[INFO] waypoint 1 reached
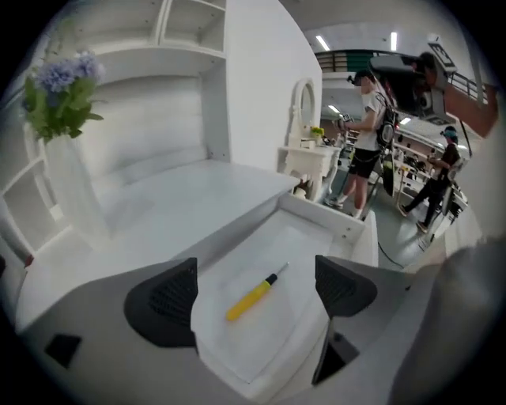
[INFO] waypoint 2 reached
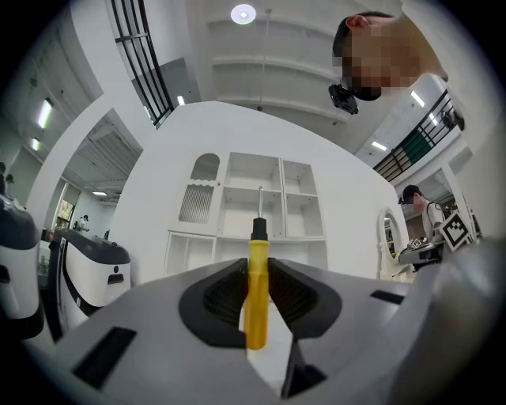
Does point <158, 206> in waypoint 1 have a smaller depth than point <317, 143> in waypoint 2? Yes.
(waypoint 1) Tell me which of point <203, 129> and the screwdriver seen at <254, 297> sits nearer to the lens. screwdriver seen at <254, 297>
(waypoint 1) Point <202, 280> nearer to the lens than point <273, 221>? Yes.
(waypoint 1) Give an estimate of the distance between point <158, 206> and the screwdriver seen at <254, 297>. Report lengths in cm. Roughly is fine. 29
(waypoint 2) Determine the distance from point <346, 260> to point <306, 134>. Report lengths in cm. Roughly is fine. 161
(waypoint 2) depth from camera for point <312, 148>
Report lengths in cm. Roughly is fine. 137
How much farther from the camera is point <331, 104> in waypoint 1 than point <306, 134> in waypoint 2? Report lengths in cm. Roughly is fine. 247
